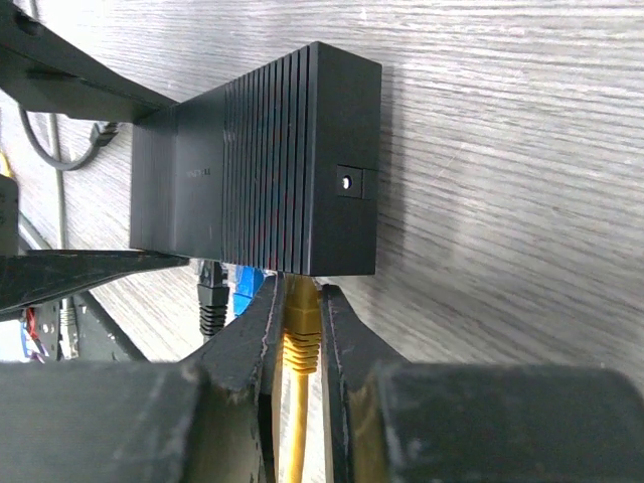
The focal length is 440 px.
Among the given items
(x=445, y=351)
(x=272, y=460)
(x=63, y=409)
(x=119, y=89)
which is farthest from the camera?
(x=119, y=89)

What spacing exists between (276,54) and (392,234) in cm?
9.5

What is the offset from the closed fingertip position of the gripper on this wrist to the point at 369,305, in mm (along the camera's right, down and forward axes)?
(23, 6, 10)

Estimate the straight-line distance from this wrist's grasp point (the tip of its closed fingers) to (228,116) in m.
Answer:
0.067

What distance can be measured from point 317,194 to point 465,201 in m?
0.046

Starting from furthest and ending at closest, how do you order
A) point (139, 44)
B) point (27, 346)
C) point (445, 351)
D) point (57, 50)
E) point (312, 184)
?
point (27, 346) > point (139, 44) > point (57, 50) > point (445, 351) > point (312, 184)

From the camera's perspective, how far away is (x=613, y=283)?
0.356ft

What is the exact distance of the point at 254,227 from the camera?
141 millimetres

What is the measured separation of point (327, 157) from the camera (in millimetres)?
122

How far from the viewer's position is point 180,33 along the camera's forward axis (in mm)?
234

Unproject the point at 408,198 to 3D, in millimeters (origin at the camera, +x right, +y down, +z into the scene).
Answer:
(29, -14, 146)

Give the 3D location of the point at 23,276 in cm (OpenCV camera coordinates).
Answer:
(-10.6, 1.2, 15.2)

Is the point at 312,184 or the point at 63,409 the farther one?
the point at 312,184

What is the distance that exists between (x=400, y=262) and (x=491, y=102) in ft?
0.187

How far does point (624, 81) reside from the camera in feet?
0.341

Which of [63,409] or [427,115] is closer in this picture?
[63,409]

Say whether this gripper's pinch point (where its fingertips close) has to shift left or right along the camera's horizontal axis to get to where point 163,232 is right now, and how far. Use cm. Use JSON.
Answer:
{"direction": "left", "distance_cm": 6.5}

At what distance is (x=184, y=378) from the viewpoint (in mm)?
39

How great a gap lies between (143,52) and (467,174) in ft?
0.738

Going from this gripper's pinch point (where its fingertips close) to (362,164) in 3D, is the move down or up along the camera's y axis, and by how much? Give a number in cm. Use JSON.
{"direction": "up", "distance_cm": 4.0}

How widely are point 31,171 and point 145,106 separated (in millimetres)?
330

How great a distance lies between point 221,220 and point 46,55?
9.4 centimetres

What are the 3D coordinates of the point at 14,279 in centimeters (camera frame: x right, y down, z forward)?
(-10.8, 1.3, 14.9)

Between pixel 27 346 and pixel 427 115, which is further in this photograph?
pixel 27 346

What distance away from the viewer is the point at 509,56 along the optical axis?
0.121m

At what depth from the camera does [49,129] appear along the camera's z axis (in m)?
0.379

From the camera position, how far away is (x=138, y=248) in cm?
21.3
